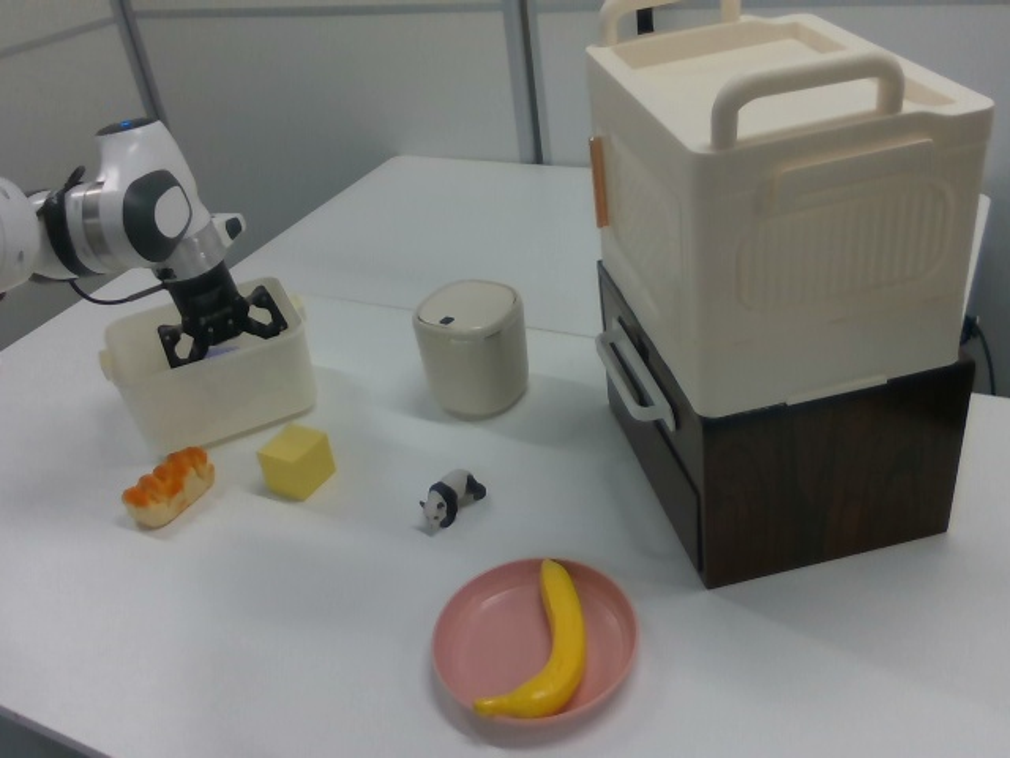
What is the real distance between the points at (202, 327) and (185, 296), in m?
0.058
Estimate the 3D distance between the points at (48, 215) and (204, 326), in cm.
24.1
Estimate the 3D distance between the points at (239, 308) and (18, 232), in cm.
41.8
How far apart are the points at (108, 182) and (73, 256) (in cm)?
8.6
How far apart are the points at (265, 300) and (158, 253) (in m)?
0.203
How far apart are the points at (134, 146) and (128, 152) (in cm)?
1.1
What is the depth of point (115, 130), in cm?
103.3
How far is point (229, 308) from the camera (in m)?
1.192
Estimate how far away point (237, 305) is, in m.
1.195
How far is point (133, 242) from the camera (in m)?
0.989
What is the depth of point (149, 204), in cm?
99.4
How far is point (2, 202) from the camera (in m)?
0.776
